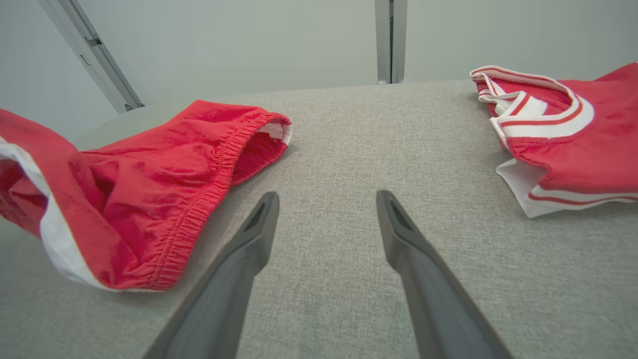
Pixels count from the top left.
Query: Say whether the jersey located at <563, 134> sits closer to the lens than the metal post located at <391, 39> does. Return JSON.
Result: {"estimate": true}
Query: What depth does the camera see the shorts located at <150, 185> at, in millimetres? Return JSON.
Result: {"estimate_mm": 180}
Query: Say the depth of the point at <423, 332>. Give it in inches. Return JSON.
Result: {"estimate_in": 2.5}
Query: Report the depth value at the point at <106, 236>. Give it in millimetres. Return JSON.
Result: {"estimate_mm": 152}
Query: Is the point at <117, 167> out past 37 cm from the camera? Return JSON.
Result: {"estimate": false}
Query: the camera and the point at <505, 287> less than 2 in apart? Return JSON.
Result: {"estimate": false}
